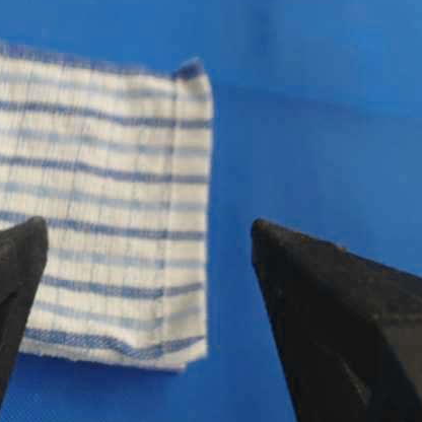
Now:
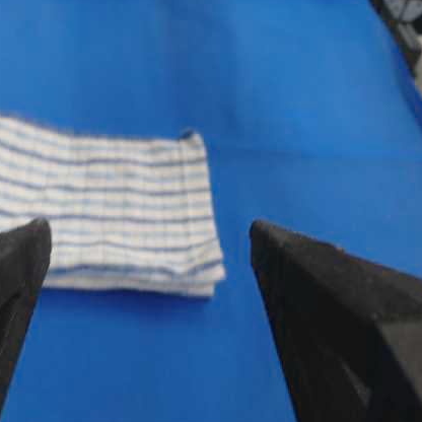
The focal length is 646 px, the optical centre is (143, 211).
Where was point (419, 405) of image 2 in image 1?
on the gripper
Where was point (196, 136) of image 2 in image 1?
[202, 76]
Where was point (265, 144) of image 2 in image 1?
[307, 87]
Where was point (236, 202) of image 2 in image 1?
[247, 194]
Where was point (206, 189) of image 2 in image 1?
[203, 179]
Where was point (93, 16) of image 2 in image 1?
out of view
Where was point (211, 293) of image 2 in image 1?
[181, 371]
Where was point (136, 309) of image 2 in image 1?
[63, 389]
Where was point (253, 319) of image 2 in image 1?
[238, 414]
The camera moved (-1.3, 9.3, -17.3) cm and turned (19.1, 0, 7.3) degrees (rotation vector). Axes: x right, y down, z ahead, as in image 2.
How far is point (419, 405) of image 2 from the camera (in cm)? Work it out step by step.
In image 1: it moves with the camera, so can't triangulate
Depth: about 8.6 cm
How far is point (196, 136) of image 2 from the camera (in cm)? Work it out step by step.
In image 1: (202, 76)
Lens distortion: small
Without the rotation = (202, 76) rotated by (-19.1, 0, -7.3) degrees = (197, 287)
Disparity in y = 287 - 136 = 151 px
Pixels from centre = 287 - 211 = 76 px
Depth = (focal length * move down - pixels from centre * move ahead) / disparity = (646 * 9.3 - 76 * (-17.3)) / 151 = (6007.8 - (-1314.8)) / 151 = 7322.6 / 151 = 48.5 cm
